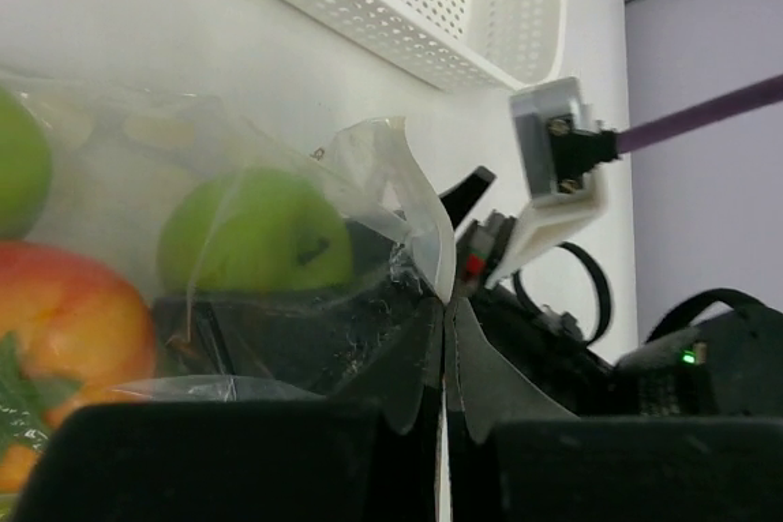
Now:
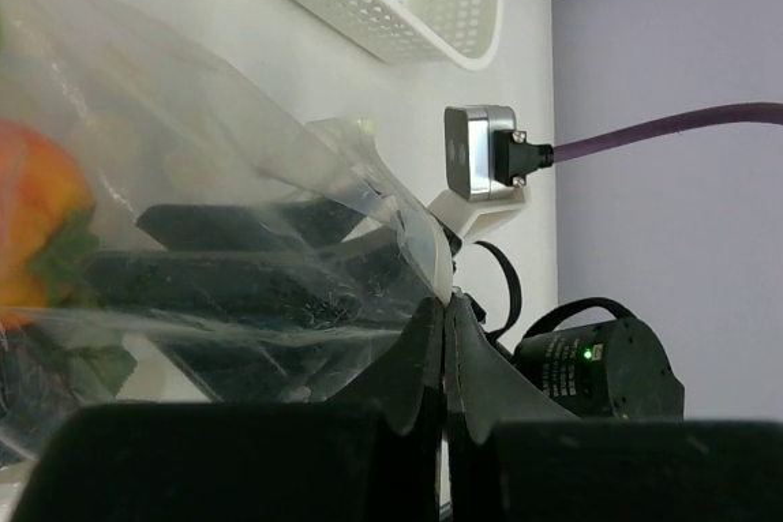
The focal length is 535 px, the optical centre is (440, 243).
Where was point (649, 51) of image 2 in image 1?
[735, 54]
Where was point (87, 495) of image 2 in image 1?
on the gripper
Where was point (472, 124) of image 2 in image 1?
moved
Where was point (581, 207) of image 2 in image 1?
[661, 225]
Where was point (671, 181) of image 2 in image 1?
[763, 196]
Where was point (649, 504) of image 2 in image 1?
on the gripper
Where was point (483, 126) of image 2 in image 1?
moved
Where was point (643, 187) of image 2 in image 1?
[730, 202]
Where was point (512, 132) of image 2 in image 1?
moved
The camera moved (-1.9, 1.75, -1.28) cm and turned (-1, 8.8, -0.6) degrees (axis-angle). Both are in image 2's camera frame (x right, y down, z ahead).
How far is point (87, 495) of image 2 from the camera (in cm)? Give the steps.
Same point in image 1: it moves with the camera, so can't triangulate
Depth: about 3.1 cm
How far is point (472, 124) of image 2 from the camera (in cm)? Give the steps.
Same point in image 1: it moved, so can't triangulate
Depth: about 22.4 cm
